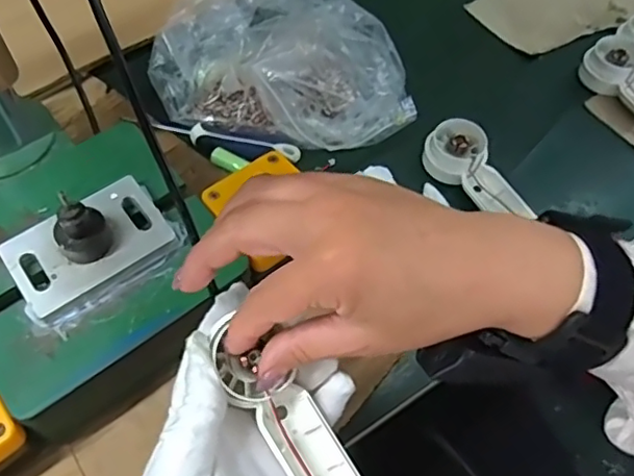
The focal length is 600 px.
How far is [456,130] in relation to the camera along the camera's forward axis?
0.489 meters

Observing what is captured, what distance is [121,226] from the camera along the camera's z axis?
1.223ft

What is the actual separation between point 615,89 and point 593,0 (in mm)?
127

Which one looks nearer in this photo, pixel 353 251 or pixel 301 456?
pixel 353 251

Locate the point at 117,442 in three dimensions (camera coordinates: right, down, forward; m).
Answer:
(-0.127, 0.129, 0.375)

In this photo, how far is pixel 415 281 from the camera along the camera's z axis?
0.243m

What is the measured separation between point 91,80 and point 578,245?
0.420 metres

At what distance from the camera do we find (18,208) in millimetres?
389

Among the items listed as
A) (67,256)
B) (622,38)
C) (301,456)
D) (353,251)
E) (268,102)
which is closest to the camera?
(353,251)

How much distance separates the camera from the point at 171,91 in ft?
1.636

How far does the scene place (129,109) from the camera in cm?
50.9

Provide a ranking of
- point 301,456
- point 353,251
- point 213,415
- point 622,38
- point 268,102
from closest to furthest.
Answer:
1. point 353,251
2. point 213,415
3. point 301,456
4. point 268,102
5. point 622,38

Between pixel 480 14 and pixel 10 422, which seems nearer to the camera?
pixel 10 422

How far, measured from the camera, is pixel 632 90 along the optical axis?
0.528 meters

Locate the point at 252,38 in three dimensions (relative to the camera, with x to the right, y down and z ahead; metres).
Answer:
(-0.053, -0.162, 0.482)

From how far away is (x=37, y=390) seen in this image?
0.332 m

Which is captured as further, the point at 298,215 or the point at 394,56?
the point at 394,56

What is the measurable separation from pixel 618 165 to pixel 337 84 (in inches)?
9.69

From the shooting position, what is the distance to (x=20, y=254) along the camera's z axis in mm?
359

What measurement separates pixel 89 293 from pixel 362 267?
0.644 feet

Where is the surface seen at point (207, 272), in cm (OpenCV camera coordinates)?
(-5.0, 1.6, 27.4)

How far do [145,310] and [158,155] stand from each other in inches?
3.93

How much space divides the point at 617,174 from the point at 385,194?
1.156 feet
